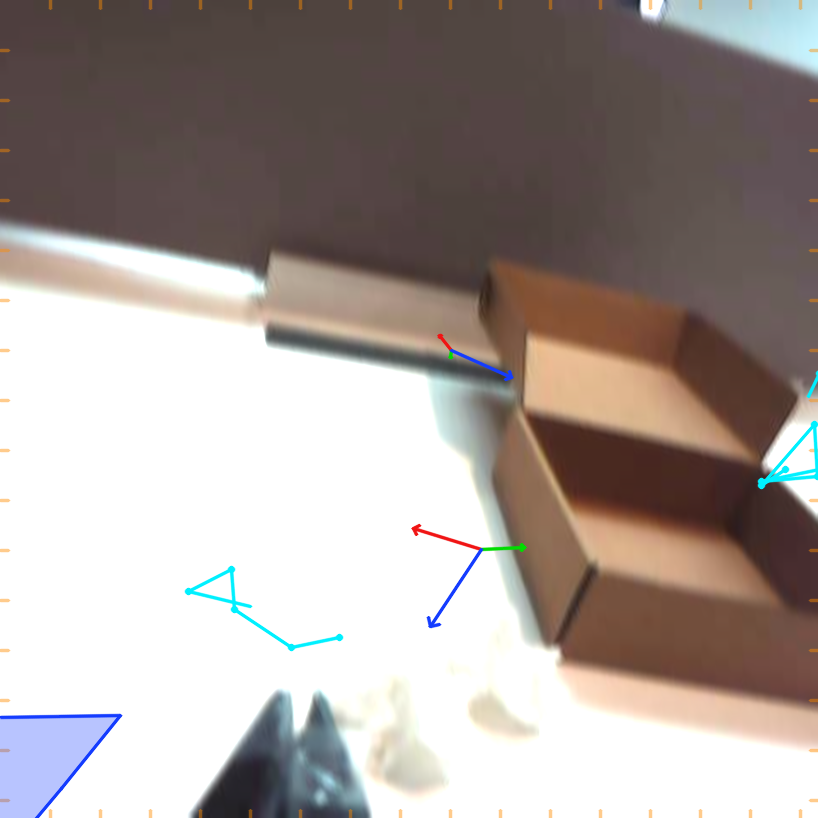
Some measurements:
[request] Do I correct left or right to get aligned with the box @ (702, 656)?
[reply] right
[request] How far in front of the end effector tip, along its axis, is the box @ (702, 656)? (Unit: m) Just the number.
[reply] 0.243
